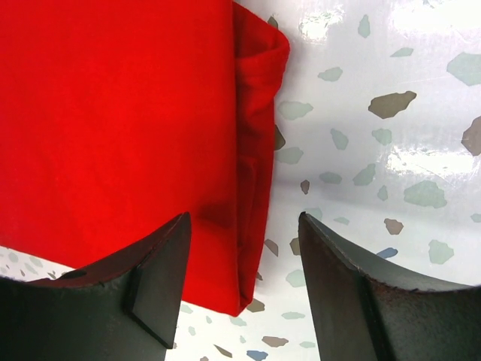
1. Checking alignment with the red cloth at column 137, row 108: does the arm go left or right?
left
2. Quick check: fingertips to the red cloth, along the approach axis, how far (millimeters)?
approximately 43 millimeters
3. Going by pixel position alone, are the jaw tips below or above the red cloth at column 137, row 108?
below
